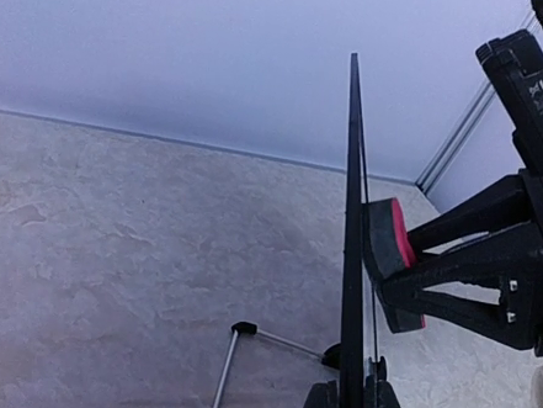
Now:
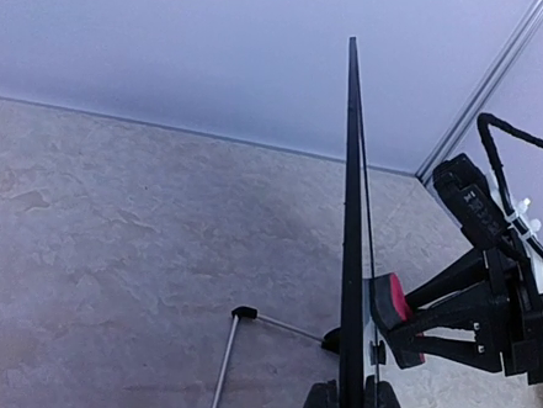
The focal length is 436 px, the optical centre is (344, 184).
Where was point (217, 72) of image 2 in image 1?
[214, 83]
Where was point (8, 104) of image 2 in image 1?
[5, 117]
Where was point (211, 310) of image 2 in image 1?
[207, 323]
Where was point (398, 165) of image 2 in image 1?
[398, 174]
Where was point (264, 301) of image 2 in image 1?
[261, 314]
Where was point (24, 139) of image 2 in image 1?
[21, 153]
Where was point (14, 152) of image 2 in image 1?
[11, 165]
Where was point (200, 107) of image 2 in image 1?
[197, 119]
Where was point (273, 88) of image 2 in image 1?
[271, 98]
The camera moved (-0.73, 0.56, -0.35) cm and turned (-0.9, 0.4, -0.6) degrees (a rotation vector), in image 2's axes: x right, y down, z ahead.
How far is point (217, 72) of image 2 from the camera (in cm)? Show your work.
In image 1: (214, 83)
Lens distortion: too large to triangulate
Depth by eye ~ 63.6 cm
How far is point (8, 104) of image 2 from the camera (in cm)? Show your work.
In image 1: (5, 117)
Lens distortion: too large to triangulate
Depth by eye ~ 45.1 cm
